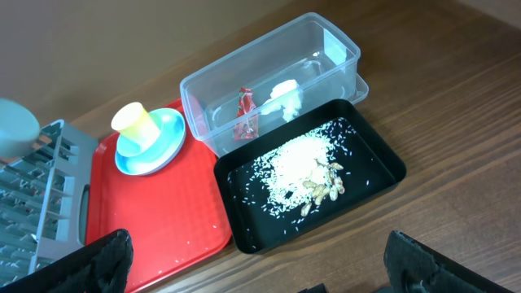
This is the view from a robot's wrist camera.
Question: Compared with the jaws, is the black tray near (371,163) on the left or the right?
Answer: right

Question: How far left or right should I steer the arm to line up with the small red wrapper near (247,129)? Use cm. Use signs: + is right.
Answer: -2.2

Question: Would a 48 centimetres advance of the TCP along its approach vector fall short of the small red wrapper near (247,129)? (Y/N)
Answer: N

Question: Would the gripper still be short of the black tray near (371,163) after advancing 18 centimetres in the direction it points? (Y/N)
Answer: Y

